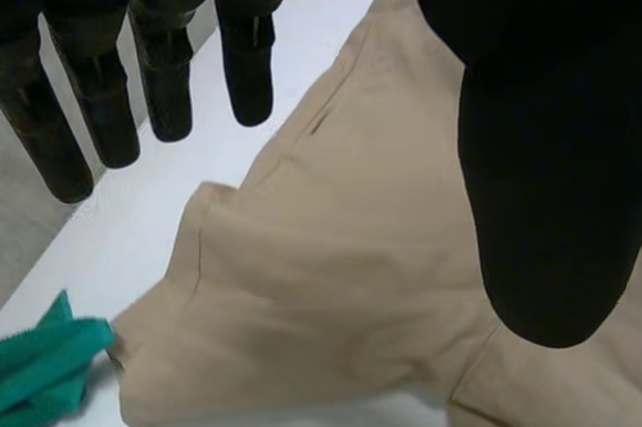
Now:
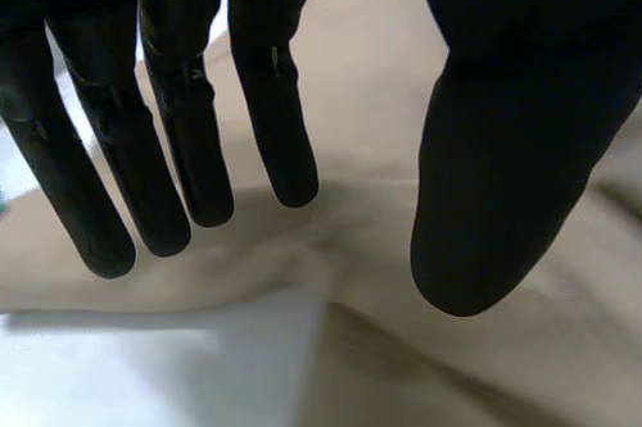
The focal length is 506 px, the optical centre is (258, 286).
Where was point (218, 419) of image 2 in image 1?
out of view
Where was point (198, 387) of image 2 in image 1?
out of view
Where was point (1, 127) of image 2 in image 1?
[54, 241]
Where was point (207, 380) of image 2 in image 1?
out of view
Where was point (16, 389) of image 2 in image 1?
out of view
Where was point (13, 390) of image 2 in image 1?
out of view
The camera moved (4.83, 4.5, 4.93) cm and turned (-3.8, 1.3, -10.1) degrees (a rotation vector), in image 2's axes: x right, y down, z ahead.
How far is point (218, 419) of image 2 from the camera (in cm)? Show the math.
Match in image 1: out of view, so can't triangulate
Depth ≈ 17.8 cm
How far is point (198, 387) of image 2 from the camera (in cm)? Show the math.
Match in image 1: out of view, so can't triangulate
Depth ≈ 19.2 cm
